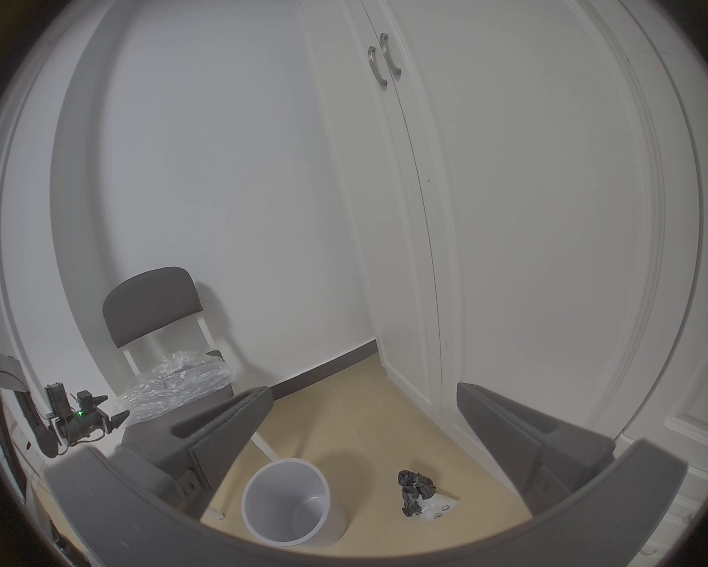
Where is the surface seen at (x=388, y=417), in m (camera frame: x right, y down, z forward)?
(0.136, 0.543, 0.708)

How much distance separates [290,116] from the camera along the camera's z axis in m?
0.72

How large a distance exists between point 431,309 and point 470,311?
11.3cm

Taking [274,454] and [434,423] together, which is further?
[434,423]

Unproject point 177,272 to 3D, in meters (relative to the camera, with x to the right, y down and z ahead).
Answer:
(-0.649, -0.044, 0.592)

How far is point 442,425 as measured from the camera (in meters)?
0.57

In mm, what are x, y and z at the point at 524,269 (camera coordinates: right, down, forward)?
(229, -20, 217)

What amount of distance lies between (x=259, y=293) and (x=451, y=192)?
2.630 feet

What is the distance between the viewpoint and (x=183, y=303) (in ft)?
1.97

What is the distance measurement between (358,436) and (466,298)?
677 millimetres

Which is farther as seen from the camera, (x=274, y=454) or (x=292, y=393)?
(x=292, y=393)

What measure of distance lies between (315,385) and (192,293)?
739 mm

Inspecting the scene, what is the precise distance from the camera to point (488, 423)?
2.30 inches

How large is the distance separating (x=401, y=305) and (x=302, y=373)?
0.71 m

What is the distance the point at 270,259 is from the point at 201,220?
1.089 feet

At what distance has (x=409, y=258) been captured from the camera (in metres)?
0.45

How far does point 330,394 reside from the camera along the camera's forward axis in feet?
2.98

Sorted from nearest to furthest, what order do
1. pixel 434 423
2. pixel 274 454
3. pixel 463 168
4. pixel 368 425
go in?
pixel 463 168 < pixel 274 454 < pixel 434 423 < pixel 368 425

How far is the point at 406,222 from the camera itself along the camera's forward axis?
1.358ft

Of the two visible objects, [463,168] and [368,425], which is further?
[368,425]

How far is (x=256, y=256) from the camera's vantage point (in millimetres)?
793

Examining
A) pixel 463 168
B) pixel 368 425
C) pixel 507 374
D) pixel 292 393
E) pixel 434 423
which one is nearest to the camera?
pixel 463 168

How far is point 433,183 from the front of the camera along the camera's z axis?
31.1cm
